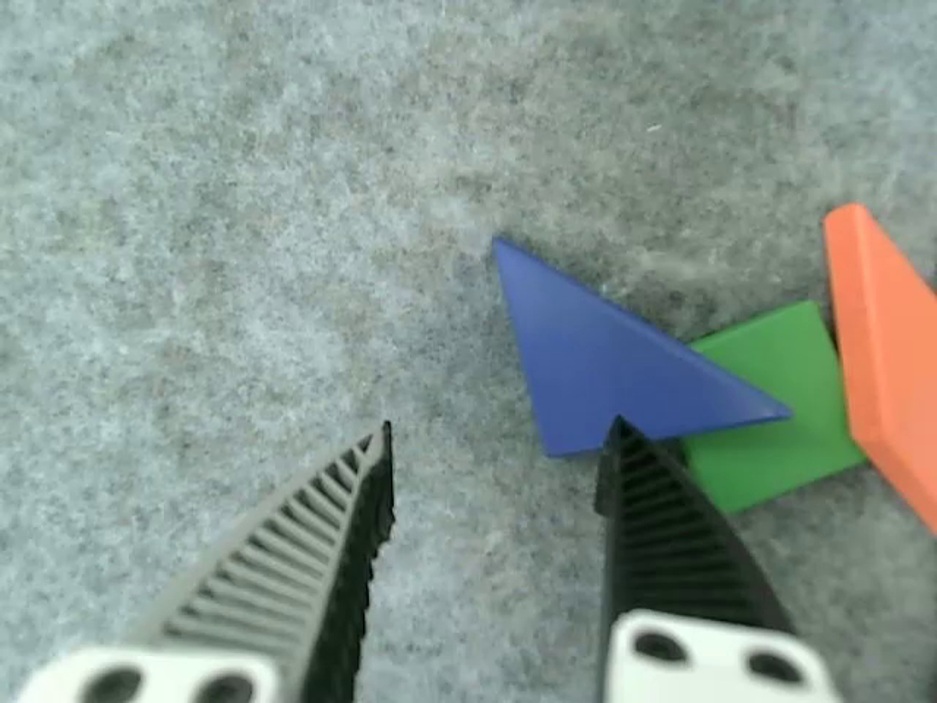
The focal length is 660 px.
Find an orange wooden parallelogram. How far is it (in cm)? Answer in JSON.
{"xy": [886, 352], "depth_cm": 13.0}
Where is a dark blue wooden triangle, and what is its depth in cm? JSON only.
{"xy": [608, 361], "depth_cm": 13.3}
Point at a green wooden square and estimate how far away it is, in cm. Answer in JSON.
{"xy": [808, 384], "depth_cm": 13.6}
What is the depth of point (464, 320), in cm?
14.9
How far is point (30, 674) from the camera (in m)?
0.153
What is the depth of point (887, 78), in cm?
14.6
